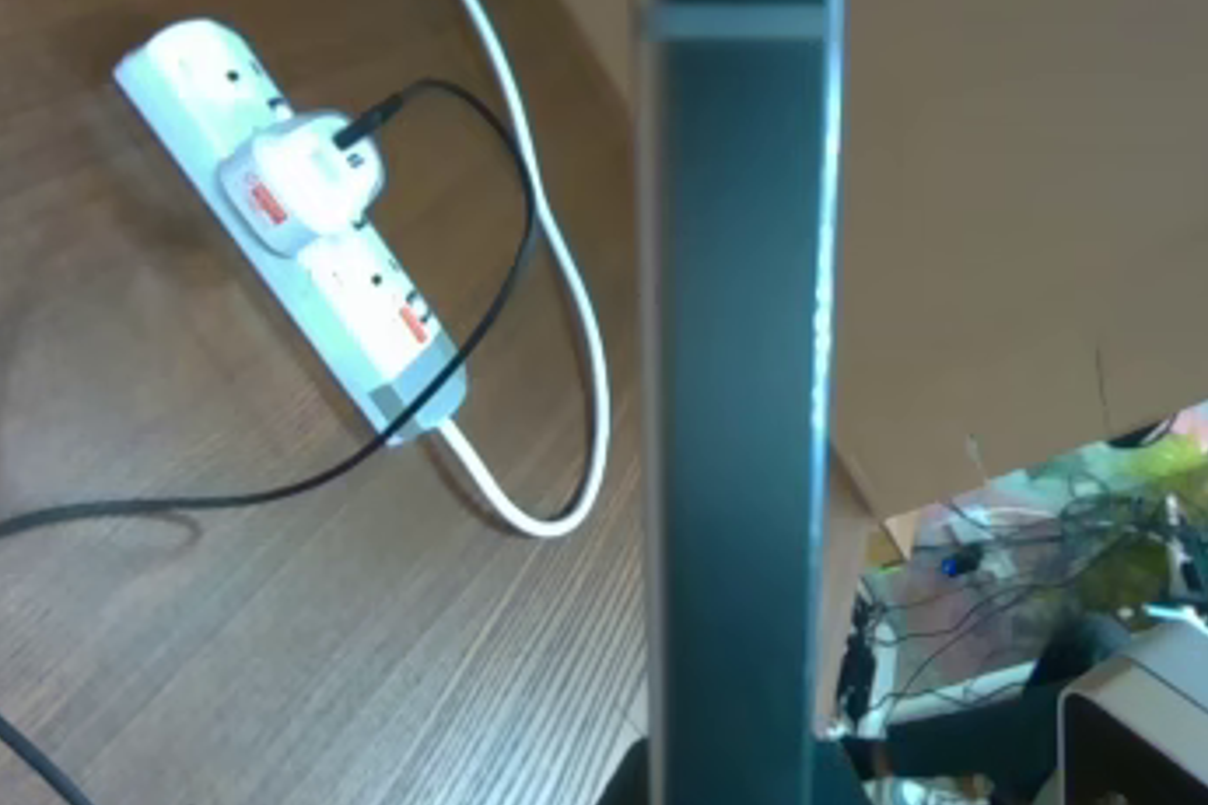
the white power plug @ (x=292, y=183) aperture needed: 6.4 centimetres
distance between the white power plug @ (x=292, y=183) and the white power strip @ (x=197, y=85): 6.9 centimetres
